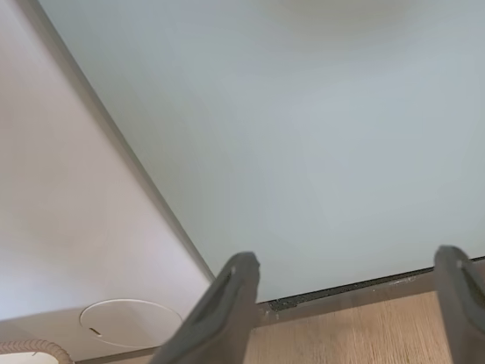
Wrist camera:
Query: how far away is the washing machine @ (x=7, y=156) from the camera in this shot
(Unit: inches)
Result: 14
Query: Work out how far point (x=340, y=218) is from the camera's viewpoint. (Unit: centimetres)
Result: 40
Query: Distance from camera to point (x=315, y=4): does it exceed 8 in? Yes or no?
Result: yes
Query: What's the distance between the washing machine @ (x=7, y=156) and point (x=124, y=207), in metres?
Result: 0.09
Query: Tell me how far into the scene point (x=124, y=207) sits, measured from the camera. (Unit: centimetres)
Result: 40
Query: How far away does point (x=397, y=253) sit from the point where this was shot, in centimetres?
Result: 44
